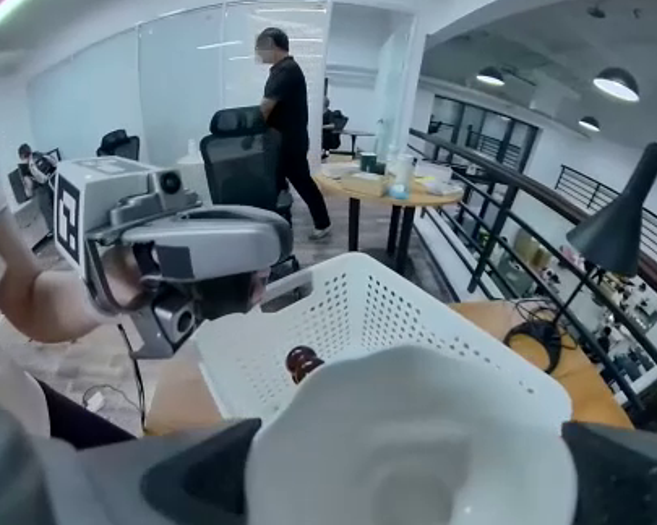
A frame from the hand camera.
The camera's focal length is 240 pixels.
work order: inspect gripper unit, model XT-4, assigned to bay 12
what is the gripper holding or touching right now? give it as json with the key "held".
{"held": "a smooth white rounded object, maybe a bowl or dish"}
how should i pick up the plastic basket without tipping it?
grip it firmly by the rim or a handle cutout and keep it level as you lift.
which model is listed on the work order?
model XT-4
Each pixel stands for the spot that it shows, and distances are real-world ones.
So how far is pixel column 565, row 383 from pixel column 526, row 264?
roughly 89.9cm
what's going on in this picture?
a wrist or gripper camera looks over a workspace in a bright office, with a second gripper device on the left, a man walking behind and a railing on the right.
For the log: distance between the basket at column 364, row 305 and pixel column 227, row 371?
roughly 23.2cm
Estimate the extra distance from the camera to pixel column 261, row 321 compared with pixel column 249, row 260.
roughly 18.5cm
